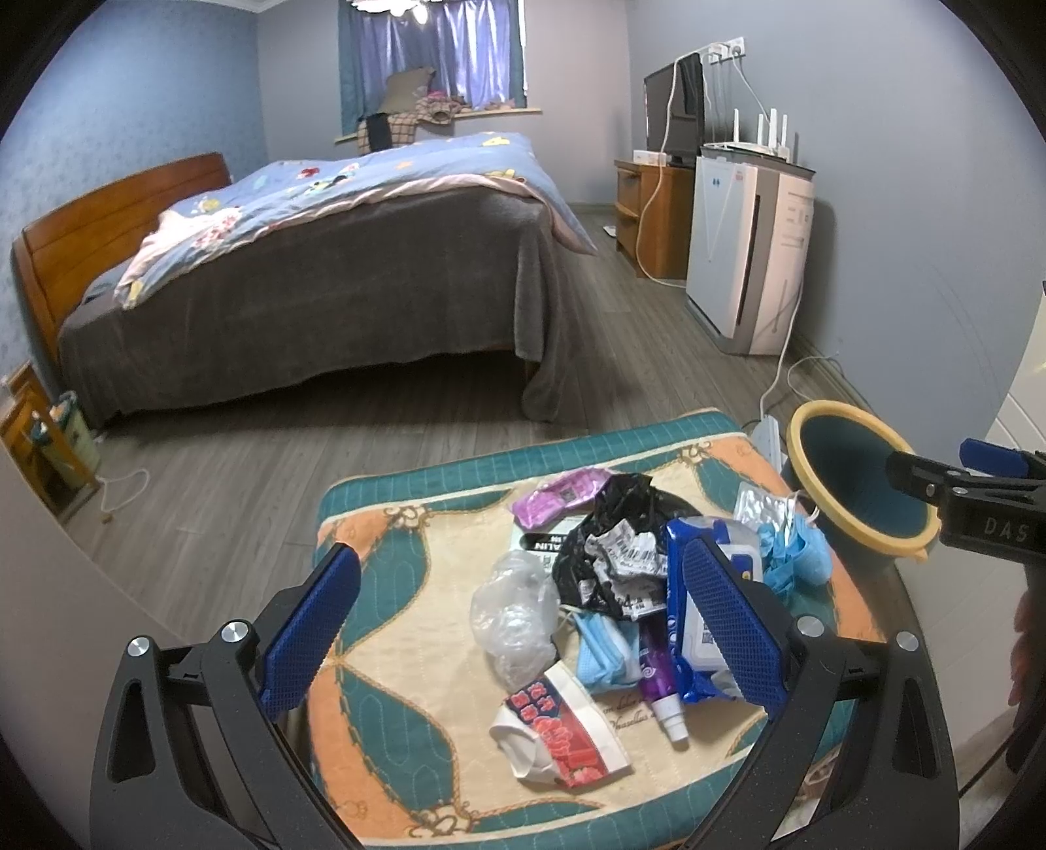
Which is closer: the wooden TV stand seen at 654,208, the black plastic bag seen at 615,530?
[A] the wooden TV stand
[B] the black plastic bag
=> [B] the black plastic bag
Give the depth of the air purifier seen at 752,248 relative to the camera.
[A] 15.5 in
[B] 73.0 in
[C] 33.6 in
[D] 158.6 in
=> [C] 33.6 in
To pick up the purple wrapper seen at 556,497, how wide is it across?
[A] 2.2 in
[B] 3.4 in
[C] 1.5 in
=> [C] 1.5 in
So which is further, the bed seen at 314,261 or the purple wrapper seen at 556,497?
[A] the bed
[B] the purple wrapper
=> [A] the bed
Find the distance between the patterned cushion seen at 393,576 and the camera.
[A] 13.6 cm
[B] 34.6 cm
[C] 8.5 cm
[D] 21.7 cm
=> [B] 34.6 cm
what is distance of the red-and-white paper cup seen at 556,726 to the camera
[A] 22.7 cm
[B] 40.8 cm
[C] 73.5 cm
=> [A] 22.7 cm
